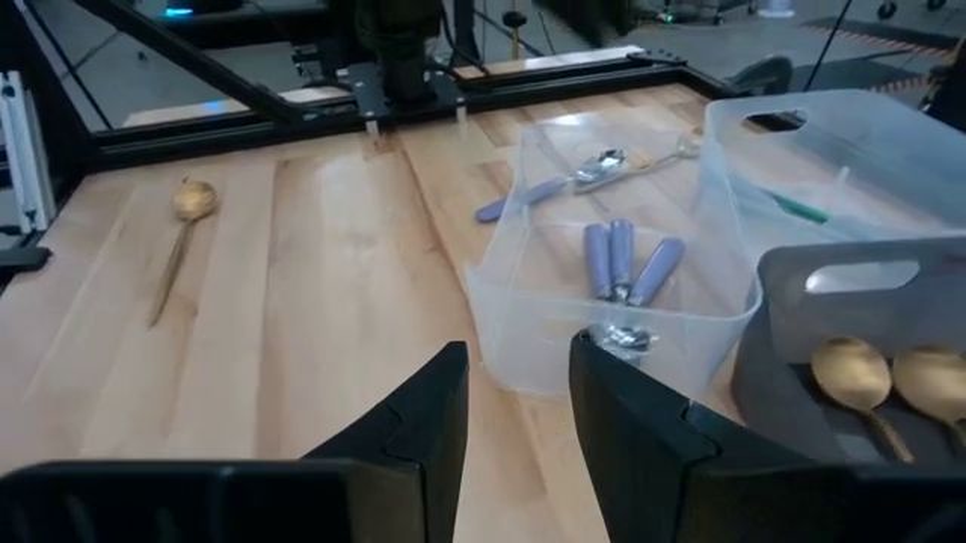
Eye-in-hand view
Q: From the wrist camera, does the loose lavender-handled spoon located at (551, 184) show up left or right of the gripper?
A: Right.
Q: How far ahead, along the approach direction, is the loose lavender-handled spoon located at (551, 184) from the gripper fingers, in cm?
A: 35.9 cm.
